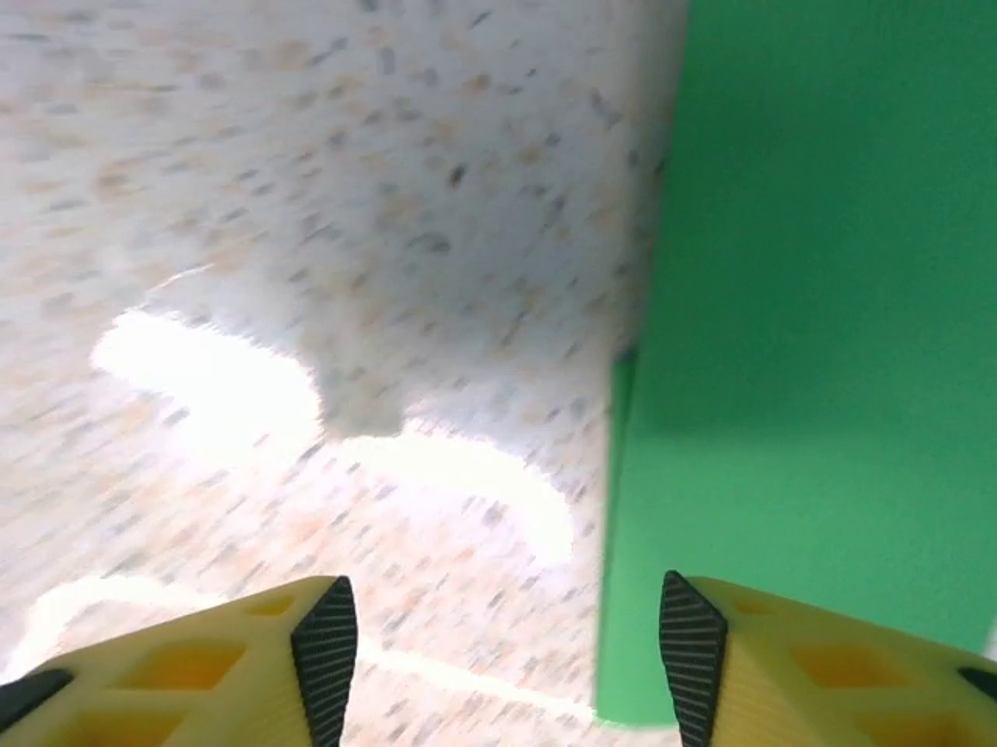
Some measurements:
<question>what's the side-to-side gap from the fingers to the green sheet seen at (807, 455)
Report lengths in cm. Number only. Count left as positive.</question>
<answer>-6.2</answer>
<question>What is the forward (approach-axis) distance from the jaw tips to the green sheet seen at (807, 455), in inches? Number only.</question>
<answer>1.5</answer>
